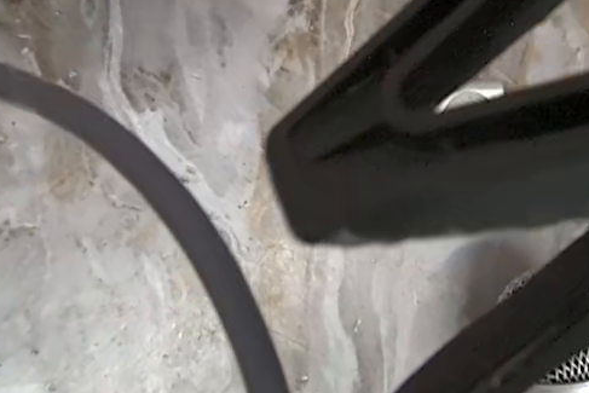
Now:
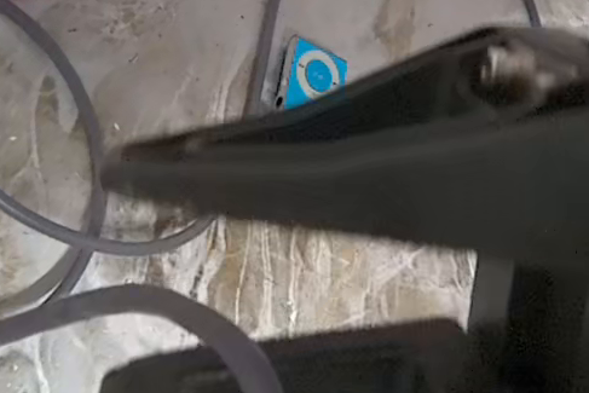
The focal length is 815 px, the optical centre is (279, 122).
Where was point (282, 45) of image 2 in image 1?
out of view
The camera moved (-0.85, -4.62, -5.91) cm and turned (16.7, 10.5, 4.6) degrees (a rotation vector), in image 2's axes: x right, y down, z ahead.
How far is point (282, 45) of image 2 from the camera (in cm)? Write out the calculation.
Same point in image 1: out of view, so can't triangulate
Depth ≈ 36.9 cm
